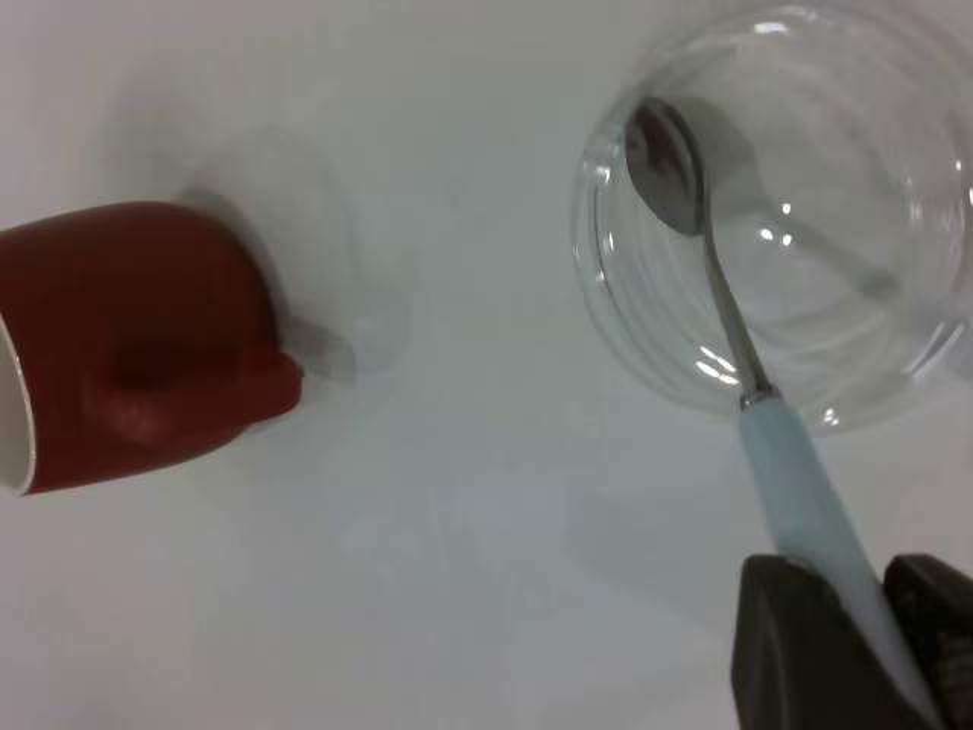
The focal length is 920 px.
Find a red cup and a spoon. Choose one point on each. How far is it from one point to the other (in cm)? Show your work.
Red cup: at (140, 358), depth ≈ 28.5 cm
Spoon: at (674, 181), depth ≈ 20.6 cm
Gap in the image plane ≈ 15.2 cm
Depth gap = 28.5 − 20.6 = 7.9 cm
Distance = √(gap in the image plane² + depth gap²) = √(15.2² + 7.9²) = 17.1 cm
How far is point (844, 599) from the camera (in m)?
0.117
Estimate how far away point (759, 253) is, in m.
0.200
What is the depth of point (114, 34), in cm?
35.4
